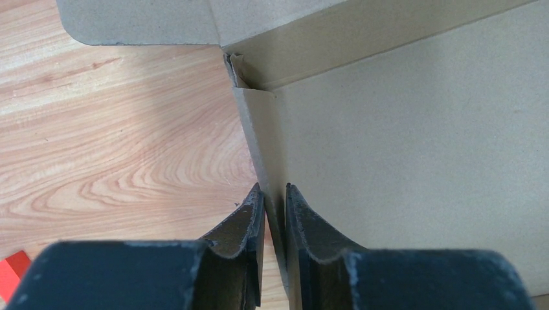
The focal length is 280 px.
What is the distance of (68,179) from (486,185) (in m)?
0.284

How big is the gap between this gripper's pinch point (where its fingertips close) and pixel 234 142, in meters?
0.053

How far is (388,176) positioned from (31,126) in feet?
0.819

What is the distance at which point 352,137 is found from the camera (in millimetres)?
175

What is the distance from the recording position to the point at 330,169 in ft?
0.588

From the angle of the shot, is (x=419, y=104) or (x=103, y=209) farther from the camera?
(x=103, y=209)

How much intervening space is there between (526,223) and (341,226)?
4.49 inches

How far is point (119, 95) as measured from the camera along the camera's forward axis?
0.187m

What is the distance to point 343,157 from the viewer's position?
6.97 inches

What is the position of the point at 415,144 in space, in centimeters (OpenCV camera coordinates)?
(8.4, -0.8, 17.1)

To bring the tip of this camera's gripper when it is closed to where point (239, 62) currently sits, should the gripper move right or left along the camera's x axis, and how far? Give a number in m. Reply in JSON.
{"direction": "left", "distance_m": 0.019}

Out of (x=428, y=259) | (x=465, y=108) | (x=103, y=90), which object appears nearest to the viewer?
(x=428, y=259)

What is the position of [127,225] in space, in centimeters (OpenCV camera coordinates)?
(-11.1, 5.0, 20.3)

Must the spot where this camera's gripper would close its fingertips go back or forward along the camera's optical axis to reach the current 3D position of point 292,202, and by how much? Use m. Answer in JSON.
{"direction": "back", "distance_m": 0.037}

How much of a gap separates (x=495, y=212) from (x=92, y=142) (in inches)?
10.68

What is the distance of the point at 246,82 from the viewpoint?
6.28 inches

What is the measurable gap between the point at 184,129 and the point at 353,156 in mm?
112

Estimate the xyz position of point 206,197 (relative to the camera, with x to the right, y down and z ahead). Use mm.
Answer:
(-50, 27, 193)

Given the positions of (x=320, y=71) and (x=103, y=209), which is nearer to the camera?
(x=320, y=71)

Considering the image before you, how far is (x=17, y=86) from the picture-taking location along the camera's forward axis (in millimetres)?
193

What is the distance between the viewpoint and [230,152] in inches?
7.32

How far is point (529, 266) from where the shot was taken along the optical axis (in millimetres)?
177

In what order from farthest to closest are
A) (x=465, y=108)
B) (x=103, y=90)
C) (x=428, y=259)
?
(x=103, y=90)
(x=465, y=108)
(x=428, y=259)

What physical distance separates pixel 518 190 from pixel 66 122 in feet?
0.987

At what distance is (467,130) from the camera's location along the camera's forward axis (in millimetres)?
167

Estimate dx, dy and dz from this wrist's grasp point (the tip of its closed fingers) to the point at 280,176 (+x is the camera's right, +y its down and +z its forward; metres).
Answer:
(0.002, -0.006, 0.016)
